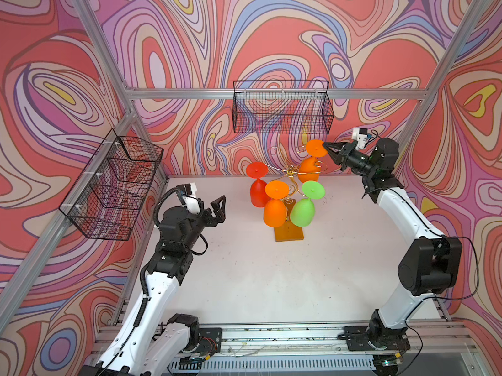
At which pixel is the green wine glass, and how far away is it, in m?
(302, 211), 0.800 m
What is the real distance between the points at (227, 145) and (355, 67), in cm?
63.5
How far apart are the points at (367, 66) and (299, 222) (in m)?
0.646
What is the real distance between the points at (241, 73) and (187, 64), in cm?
20.4
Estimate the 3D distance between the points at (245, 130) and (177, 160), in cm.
40.0
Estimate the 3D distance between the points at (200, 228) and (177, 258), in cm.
12.0
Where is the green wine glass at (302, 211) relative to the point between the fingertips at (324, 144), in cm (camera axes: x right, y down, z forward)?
-7.2, 23.2, 1.5
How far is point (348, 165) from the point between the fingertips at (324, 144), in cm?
11.4
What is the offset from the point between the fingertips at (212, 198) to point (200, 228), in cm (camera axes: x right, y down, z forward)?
-0.8, 8.2, -10.6
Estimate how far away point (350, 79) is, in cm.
92.1
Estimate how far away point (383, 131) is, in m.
1.094
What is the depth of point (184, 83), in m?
0.914
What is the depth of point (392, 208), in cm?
59.3
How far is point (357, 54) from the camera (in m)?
0.854
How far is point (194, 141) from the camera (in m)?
1.116
